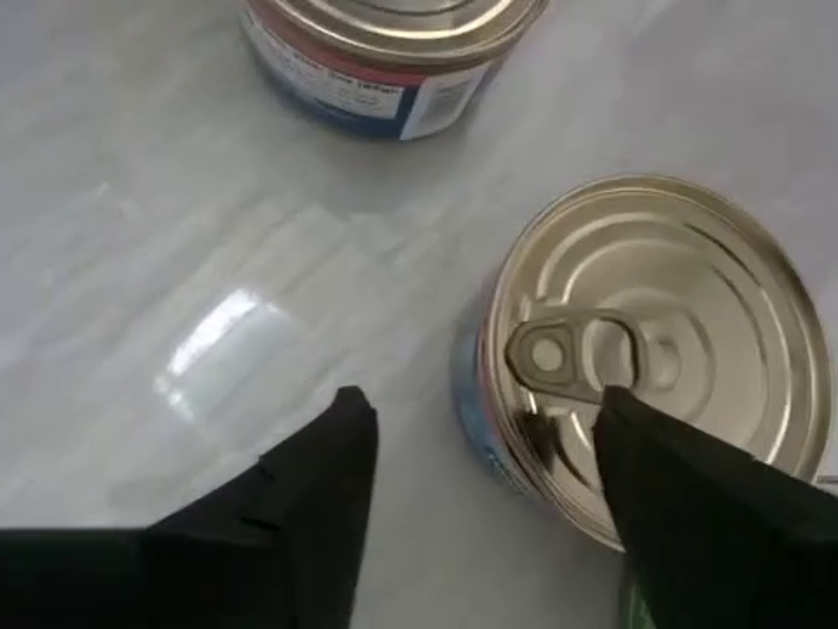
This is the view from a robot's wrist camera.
What translation of the gripper, in its own frame, lands the fingertips on the lid at (x=653, y=299)?
3.8 cm right; 1.8 cm up; 2.1 cm forward.
What movement along the gripper's own three axes takes its tips to the blue-and-red labelled tin at (x=400, y=102)?
1.8 cm left; 5.9 cm up; 5.8 cm forward.
